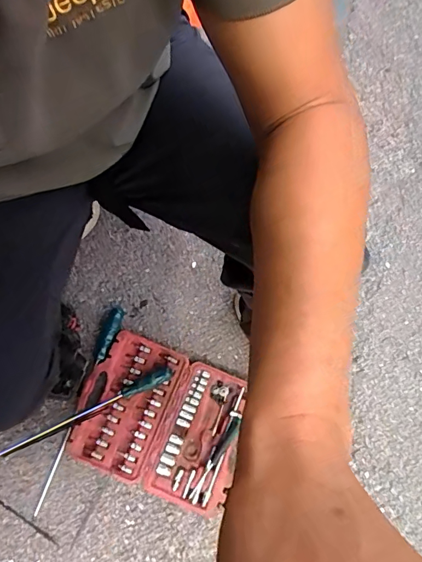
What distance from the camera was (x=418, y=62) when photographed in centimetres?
105.5

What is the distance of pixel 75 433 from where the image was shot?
2.708 feet

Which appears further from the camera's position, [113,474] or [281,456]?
[113,474]

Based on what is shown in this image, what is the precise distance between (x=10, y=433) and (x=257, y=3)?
85.7cm

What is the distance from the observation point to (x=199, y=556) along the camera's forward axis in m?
0.810

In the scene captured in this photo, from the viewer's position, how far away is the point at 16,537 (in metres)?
0.813

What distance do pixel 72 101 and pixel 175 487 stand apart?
28.28 inches

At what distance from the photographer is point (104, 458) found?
2.700 ft

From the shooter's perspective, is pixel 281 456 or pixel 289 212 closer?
pixel 281 456

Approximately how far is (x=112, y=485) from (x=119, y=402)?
0.510 feet

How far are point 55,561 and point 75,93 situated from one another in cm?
84.8

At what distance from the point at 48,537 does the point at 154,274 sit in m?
0.532

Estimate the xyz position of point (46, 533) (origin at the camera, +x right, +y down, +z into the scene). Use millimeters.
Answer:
(-304, 468, 815)

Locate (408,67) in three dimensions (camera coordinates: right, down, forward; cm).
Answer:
(48.1, -52.0, 106.0)

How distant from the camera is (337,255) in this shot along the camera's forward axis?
0.249 metres

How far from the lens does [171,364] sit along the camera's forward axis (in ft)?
2.809

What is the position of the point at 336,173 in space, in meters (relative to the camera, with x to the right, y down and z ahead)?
(0.078, -0.067, 0.272)

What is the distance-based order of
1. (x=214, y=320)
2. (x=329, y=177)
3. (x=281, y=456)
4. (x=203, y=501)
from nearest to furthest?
(x=281, y=456) → (x=329, y=177) → (x=203, y=501) → (x=214, y=320)

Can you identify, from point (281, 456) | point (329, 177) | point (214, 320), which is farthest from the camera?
point (214, 320)

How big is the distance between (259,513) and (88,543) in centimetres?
80.3

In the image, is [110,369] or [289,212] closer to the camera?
[289,212]

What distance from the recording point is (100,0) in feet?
0.775

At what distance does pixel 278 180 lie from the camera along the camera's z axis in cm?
28.4
